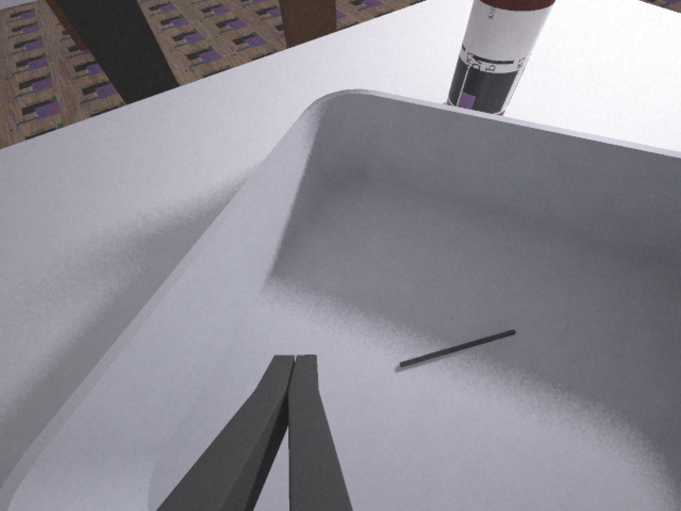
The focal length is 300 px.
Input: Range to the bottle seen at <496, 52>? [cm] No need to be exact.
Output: I'd say 23 centimeters.
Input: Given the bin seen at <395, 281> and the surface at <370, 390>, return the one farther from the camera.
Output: The bin seen at <395, 281> is deeper.
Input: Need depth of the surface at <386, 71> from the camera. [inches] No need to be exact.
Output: Approximately 14 inches.
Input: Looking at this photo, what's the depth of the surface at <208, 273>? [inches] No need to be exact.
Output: The depth is 6 inches.
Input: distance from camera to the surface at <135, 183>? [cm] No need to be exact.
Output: Somewhere near 27 centimeters.
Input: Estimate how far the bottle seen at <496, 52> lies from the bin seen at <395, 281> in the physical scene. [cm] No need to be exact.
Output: They're about 20 centimeters apart.
